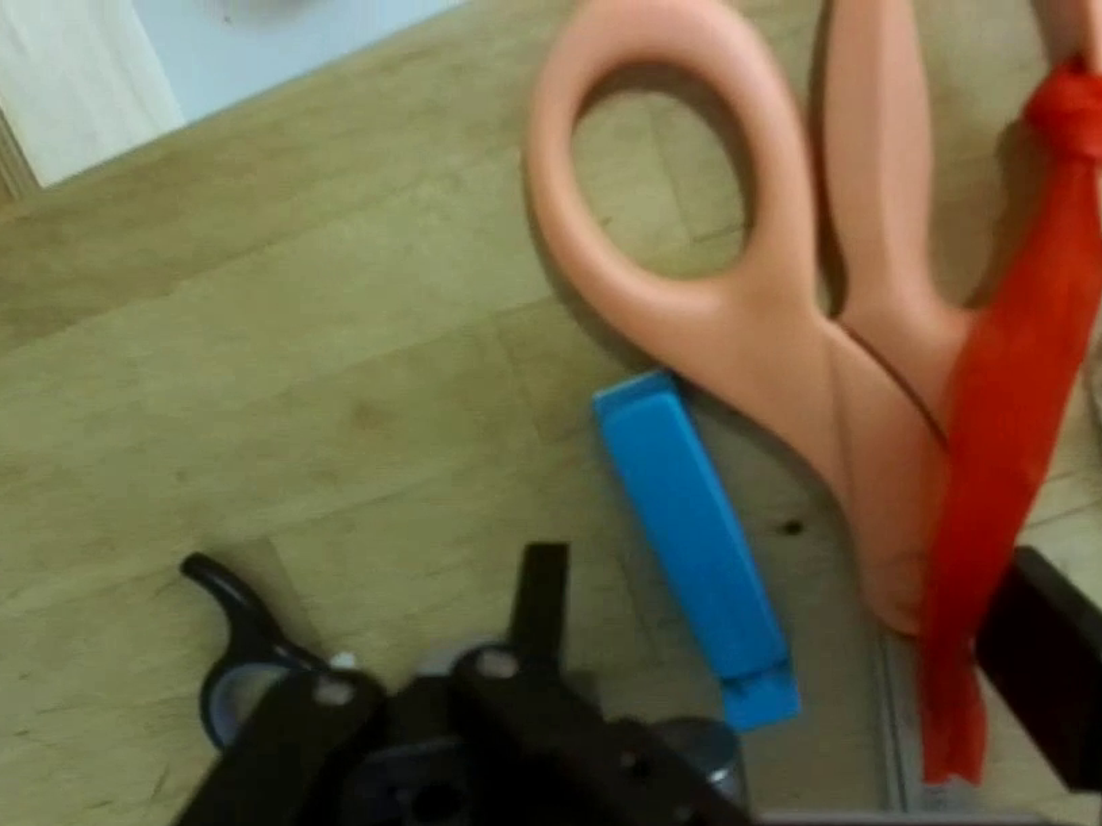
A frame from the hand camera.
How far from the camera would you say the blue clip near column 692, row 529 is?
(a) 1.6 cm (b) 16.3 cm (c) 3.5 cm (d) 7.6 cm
b
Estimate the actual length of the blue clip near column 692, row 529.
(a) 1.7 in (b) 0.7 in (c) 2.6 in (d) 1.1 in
c
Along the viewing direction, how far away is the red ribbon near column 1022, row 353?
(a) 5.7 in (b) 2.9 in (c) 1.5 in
a
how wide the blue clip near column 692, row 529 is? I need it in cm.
1.5 cm.
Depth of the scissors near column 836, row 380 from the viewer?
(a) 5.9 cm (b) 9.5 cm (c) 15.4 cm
c
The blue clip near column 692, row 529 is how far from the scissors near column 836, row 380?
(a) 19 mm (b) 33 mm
b
